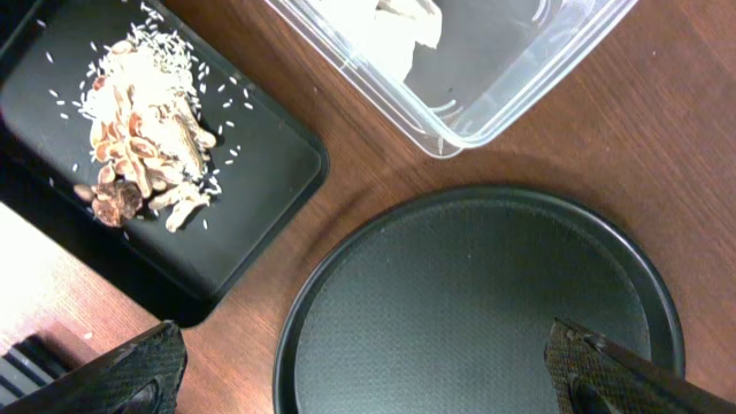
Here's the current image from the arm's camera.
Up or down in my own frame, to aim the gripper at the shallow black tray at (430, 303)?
down
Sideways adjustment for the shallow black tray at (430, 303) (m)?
0.055 to the right
